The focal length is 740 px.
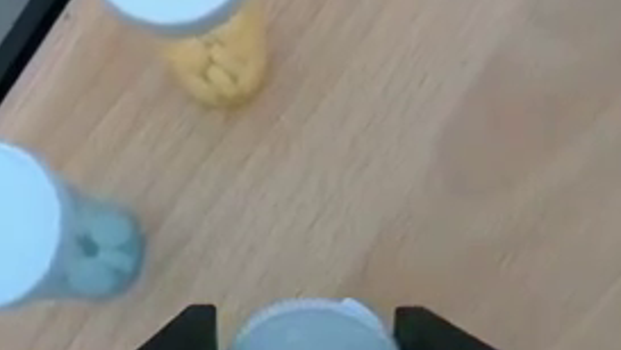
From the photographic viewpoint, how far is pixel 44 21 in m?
0.195

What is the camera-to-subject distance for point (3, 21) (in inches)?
42.88

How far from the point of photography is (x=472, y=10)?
0.174 m

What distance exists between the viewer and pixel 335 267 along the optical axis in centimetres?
16.3

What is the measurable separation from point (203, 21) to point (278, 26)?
61mm

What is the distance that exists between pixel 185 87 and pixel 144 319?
0.053 meters

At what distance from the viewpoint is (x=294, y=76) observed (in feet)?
0.561

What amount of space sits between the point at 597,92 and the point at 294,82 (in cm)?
6.7

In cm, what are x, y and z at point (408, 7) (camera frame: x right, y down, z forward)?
(2.2, -3.8, 17.4)

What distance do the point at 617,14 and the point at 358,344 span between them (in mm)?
116

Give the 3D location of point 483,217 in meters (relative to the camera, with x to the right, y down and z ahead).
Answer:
(0.037, 0.010, 0.166)

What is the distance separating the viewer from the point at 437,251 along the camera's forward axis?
165 mm

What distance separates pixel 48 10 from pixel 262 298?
0.323ft

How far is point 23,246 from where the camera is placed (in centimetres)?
10.5

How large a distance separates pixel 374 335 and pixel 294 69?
0.290 ft

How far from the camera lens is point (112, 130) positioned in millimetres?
167

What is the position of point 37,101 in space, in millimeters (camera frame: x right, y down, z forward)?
(-64, -17, 168)

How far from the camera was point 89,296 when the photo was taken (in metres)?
0.153
